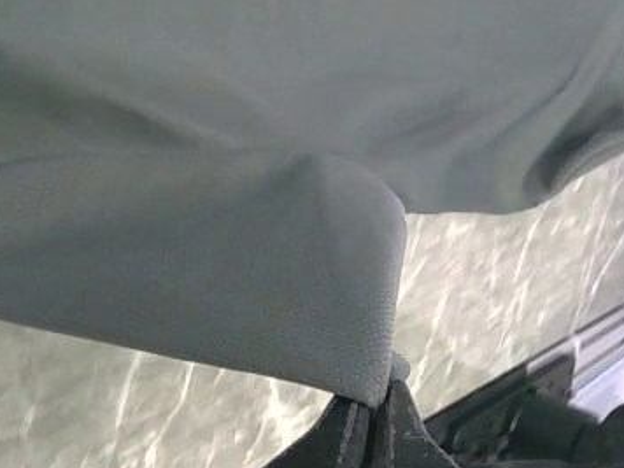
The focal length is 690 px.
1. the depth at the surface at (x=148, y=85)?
About 10.3 inches.
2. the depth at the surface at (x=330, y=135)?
About 13.1 inches.
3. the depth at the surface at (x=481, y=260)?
About 18.1 inches.
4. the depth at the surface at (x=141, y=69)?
About 10.2 inches.
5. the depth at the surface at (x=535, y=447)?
About 19.8 inches.
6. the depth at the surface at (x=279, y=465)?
About 3.7 inches.
